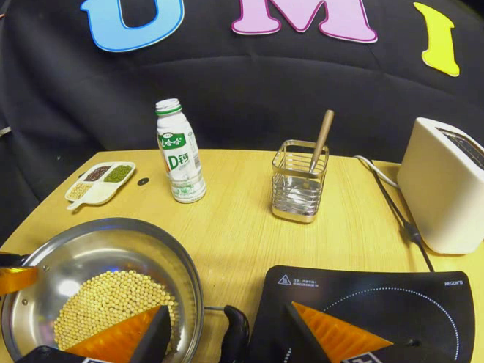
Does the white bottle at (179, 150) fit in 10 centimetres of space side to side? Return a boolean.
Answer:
true
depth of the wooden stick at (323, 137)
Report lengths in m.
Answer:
0.350 metres
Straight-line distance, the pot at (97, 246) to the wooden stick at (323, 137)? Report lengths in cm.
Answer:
38.5 centimetres
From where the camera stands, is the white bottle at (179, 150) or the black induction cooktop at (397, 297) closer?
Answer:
the black induction cooktop
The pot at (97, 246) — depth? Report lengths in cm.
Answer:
27.5 centimetres
